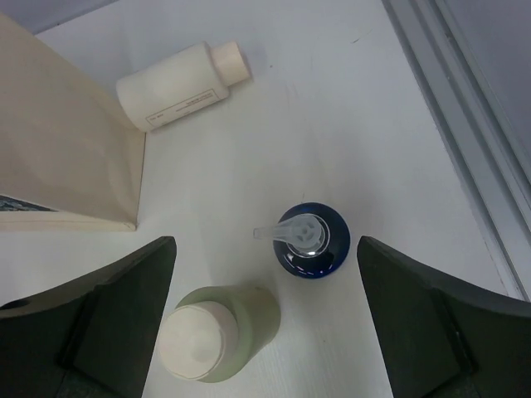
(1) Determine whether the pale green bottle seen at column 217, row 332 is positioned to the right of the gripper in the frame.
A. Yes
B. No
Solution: B
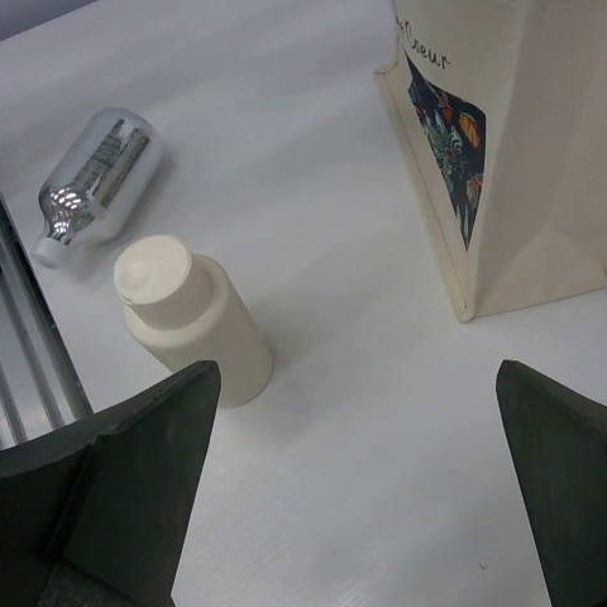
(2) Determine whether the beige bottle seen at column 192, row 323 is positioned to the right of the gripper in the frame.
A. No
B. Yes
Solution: A
